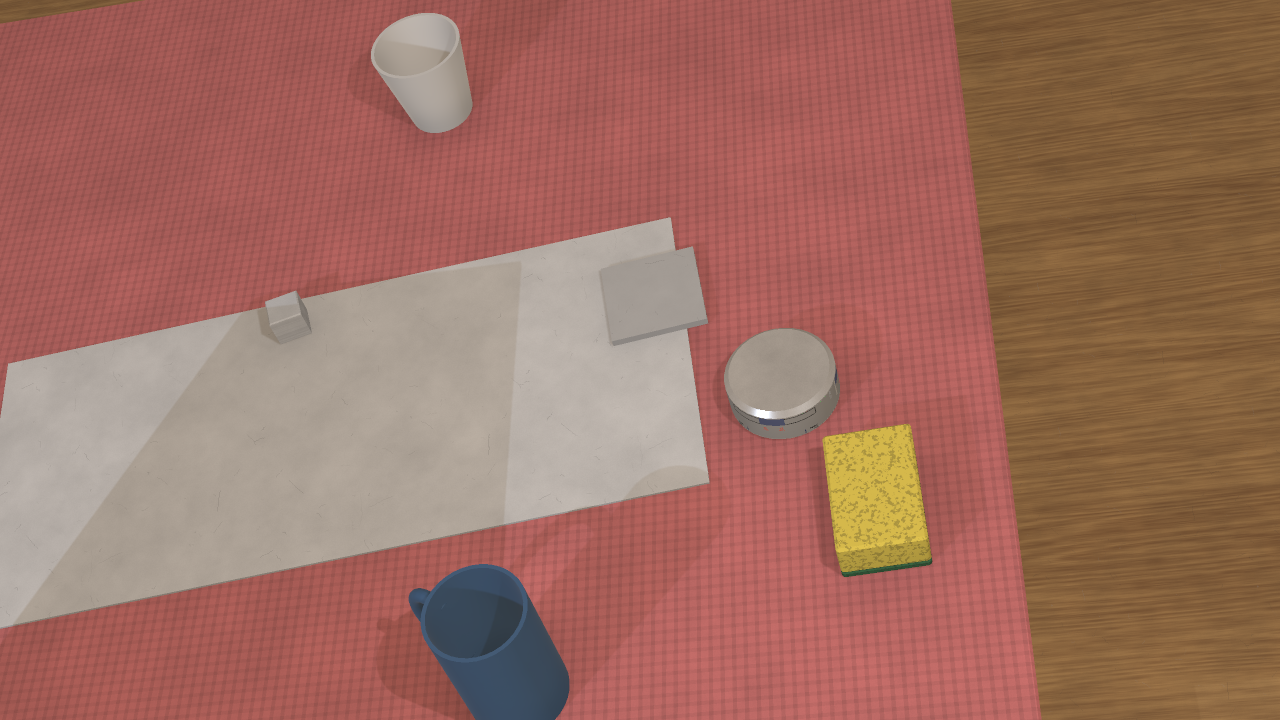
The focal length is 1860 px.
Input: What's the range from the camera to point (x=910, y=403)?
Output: Close to 1.40 metres.
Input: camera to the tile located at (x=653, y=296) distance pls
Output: Depth: 1.50 metres.
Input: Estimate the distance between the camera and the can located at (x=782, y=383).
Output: Depth: 1.39 metres.
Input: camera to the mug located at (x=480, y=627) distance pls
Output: About 1.31 metres.
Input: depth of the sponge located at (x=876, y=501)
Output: Somewhere near 1.31 metres.
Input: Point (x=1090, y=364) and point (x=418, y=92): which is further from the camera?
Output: point (x=1090, y=364)
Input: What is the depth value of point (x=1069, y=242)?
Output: About 2.22 metres.
